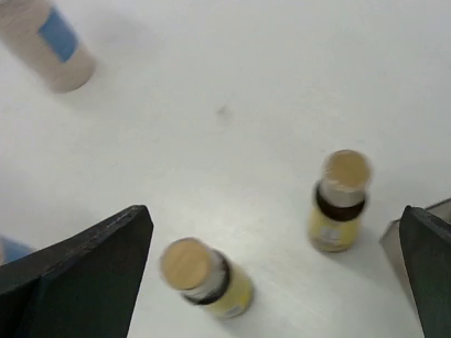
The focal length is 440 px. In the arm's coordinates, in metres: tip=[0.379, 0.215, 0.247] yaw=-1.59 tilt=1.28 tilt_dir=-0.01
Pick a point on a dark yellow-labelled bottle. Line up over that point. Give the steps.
Dark yellow-labelled bottle: at (341, 187)
Where the gripper would land: (289, 296)
Error right in the image ≈ 0.033 m
Error up in the image ≈ 0.043 m
Image right, in the arm's axes = (cos(yaw), sin(yaw)) = (cos(-1.59), sin(-1.59)) = (-0.019, -1.000)
Image up, in the arm's axes = (-sin(yaw), cos(yaw)) = (1.000, -0.019)
Move = error right × image right + error up × image up = 0.033 × (-0.019, -1.000) + 0.043 × (1.000, -0.019) = (0.042, -0.034) m
Target = tip + move = (0.379, 0.215) + (0.042, -0.034) = (0.421, 0.181) m
Distance to move = √(0.042² + (-0.034)²) = 0.054 m
Already lined up (within 0.02 m)? 0.054 ≥ 0.02, so no
